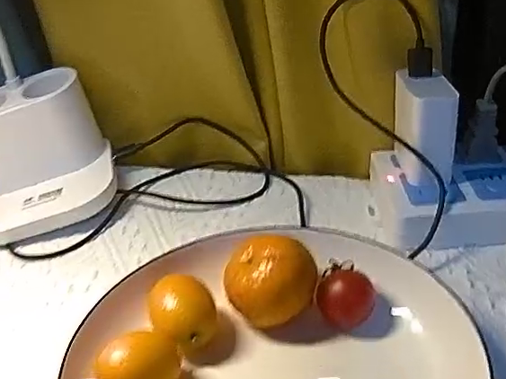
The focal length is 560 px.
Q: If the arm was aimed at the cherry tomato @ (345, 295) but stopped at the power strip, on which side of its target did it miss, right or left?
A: right
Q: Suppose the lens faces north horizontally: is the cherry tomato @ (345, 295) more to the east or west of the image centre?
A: east
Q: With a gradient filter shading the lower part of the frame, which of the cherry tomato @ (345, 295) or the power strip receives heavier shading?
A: the cherry tomato
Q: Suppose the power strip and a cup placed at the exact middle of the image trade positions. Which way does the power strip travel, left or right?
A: left
